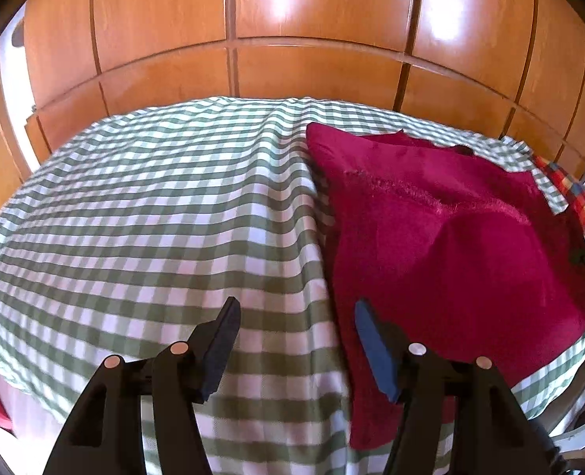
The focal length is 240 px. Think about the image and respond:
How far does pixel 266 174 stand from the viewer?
0.837ft

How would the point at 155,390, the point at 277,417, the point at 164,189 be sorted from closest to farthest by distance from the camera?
the point at 155,390
the point at 277,417
the point at 164,189

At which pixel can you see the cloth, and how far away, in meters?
[139, 215], 0.224 meters

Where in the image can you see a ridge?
(297, 156)

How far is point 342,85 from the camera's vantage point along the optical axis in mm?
483

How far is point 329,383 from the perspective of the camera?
116 millimetres

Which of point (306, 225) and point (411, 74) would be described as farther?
point (411, 74)

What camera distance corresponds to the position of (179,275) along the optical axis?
6.94 inches

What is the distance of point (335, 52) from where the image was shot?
0.422 metres

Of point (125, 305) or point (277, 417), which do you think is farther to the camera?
point (125, 305)

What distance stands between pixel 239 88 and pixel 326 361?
1.905 ft

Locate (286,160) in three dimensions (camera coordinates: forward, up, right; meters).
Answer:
(0.274, 0.090, -0.008)

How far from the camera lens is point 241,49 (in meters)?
0.416

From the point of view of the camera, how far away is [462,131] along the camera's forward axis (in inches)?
17.89

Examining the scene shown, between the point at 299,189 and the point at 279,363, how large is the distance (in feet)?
0.498

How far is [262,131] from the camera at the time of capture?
1.058 feet

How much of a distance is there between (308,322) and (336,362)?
0.033m

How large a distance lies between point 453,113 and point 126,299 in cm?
76.4

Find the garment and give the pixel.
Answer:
[446,247]

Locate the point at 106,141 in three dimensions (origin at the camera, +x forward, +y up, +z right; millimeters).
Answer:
(359, 199, -381)
